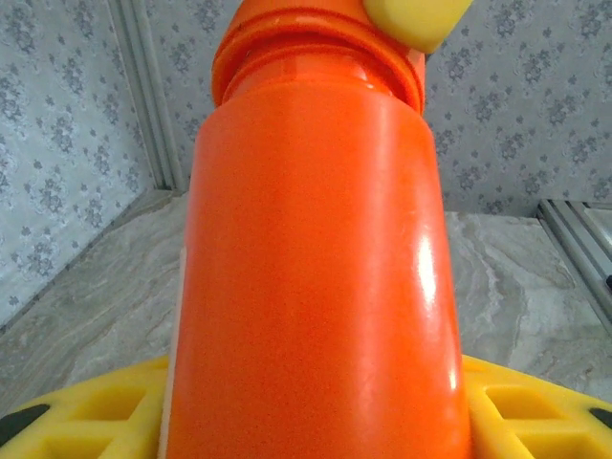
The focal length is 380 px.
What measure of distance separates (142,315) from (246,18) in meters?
0.46

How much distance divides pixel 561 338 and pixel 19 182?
26.59 inches

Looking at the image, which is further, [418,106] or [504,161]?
[504,161]

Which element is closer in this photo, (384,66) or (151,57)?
(384,66)

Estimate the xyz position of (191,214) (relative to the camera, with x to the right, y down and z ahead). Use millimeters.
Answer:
(-21, -3, 66)

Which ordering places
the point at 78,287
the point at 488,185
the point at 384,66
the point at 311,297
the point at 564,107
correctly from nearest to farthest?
the point at 311,297
the point at 384,66
the point at 78,287
the point at 564,107
the point at 488,185

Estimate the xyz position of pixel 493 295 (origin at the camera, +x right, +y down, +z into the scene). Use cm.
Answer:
(23.8, 8.6, 48.5)

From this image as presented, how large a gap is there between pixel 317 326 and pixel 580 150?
753mm

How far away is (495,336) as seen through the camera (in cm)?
43.2

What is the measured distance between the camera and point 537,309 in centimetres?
46.6

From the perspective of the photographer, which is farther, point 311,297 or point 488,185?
point 488,185

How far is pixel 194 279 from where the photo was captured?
58 millimetres

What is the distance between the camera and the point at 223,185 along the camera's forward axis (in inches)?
2.39

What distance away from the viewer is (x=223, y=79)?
0.08 m

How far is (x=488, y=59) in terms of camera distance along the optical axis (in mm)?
578

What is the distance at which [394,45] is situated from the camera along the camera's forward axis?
74mm

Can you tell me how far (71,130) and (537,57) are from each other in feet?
2.30

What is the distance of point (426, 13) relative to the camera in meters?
0.07

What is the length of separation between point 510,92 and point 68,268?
0.73 meters

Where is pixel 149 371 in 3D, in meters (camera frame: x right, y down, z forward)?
(-0.032, 0.028, 0.074)

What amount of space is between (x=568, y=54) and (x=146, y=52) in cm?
67.4

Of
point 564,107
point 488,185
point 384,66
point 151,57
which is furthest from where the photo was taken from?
point 488,185

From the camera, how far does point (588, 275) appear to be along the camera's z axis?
0.52 m
